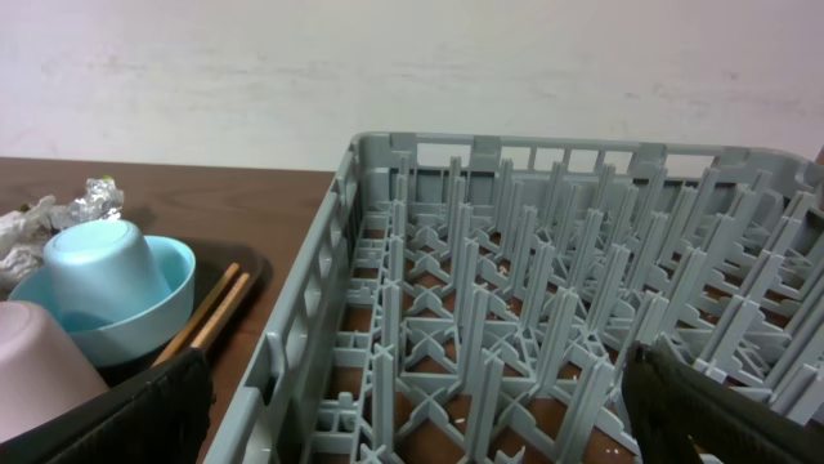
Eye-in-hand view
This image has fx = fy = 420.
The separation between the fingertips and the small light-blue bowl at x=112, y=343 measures 27.2 cm.
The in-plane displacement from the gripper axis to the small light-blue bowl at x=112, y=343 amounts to 19.9 cm to the left and 11.3 cm down.
